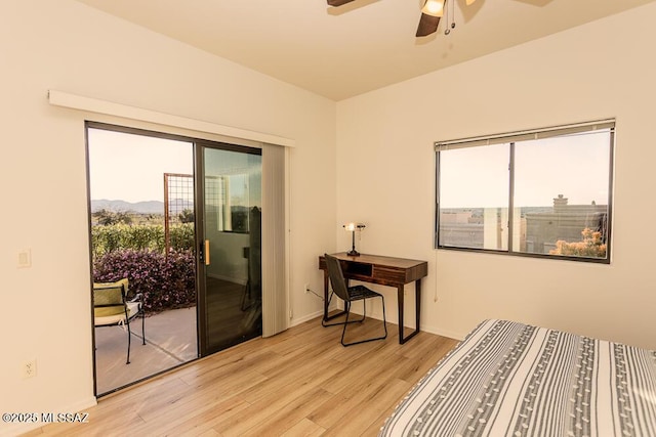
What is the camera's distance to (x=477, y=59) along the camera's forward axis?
10.4 ft

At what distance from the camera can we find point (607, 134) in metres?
2.62

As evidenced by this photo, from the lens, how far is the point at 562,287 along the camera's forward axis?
277 cm

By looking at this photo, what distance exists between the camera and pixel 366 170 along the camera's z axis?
13.4 ft

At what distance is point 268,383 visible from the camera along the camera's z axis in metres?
2.56

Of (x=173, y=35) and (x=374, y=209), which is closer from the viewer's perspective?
(x=173, y=35)

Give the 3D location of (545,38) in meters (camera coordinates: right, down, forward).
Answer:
(1.90, -1.57, 2.78)

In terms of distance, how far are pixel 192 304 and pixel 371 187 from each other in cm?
301

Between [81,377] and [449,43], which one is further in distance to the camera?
[449,43]

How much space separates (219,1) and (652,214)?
11.6ft

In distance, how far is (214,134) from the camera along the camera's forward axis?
9.81 feet

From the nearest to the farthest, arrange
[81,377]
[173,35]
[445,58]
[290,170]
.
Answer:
[81,377] < [173,35] < [445,58] < [290,170]

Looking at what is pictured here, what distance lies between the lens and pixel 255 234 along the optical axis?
346cm

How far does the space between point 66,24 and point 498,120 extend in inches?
140

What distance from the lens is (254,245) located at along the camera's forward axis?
346cm

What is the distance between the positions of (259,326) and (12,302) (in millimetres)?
2065

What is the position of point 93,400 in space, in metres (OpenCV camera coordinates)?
(-1.68, 1.31, 2.29)

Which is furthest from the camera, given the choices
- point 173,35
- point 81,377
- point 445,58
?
point 445,58

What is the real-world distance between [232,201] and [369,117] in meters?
2.02

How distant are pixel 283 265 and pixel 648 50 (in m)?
3.65

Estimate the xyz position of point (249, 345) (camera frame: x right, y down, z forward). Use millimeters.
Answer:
(-808, 1310, 3285)

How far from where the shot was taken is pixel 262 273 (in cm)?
343

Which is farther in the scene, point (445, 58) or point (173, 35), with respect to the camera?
point (445, 58)
